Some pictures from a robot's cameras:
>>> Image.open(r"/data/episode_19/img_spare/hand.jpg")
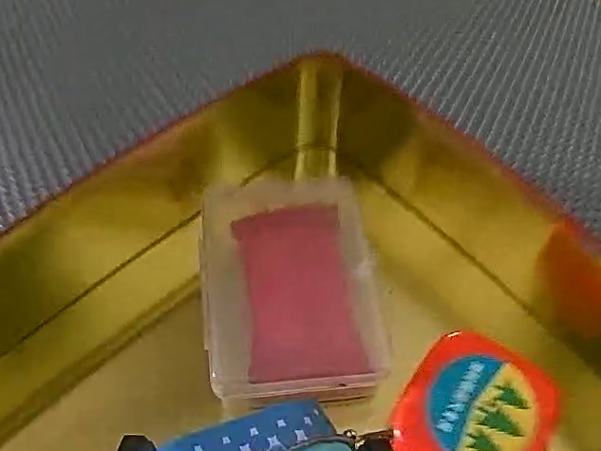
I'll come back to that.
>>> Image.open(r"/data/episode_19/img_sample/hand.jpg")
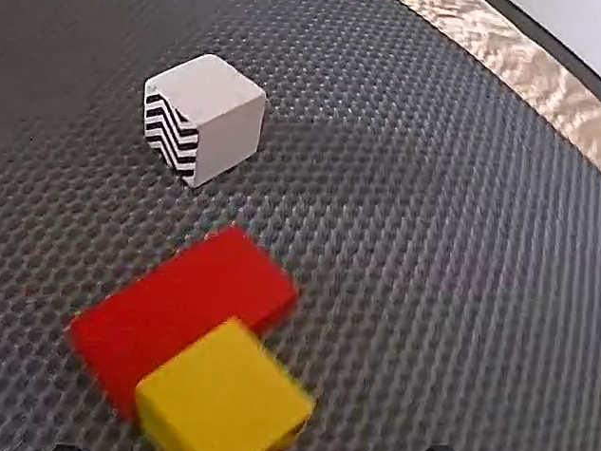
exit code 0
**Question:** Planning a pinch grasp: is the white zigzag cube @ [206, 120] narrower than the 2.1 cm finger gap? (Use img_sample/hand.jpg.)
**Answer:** no

